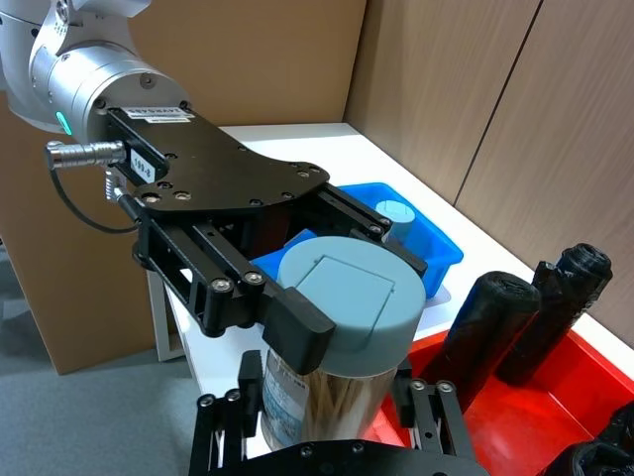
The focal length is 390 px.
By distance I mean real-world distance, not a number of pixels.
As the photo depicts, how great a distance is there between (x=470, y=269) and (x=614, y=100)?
0.265 metres

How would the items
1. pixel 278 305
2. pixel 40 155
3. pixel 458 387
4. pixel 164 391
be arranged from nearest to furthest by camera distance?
pixel 278 305
pixel 458 387
pixel 40 155
pixel 164 391

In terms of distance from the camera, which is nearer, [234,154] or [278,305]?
[278,305]

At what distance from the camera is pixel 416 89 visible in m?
0.728

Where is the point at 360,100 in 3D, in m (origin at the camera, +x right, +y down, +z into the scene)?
(0.102, -0.311, 0.880)

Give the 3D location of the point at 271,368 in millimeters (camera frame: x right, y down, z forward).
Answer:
(-16, 50, 149)

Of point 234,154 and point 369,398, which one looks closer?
point 369,398

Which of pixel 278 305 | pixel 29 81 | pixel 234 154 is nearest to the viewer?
pixel 278 305

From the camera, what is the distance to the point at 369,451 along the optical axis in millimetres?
109

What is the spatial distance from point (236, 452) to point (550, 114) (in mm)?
578

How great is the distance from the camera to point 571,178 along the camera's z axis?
1.681 ft

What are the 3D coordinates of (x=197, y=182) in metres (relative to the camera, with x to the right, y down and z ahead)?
(-0.043, -0.020, 0.143)

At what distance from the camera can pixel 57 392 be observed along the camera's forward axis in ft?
3.093

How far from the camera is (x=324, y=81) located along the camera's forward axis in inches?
33.48

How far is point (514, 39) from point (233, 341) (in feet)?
1.820

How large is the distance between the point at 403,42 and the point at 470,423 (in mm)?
663

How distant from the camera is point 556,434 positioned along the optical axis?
1.191ft

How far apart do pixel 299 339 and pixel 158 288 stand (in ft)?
2.859

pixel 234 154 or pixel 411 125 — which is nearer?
pixel 234 154

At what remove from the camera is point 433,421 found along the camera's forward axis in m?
0.129

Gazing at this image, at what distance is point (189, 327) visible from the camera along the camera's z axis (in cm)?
39.9

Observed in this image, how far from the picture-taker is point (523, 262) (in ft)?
1.944

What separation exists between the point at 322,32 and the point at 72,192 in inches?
22.39
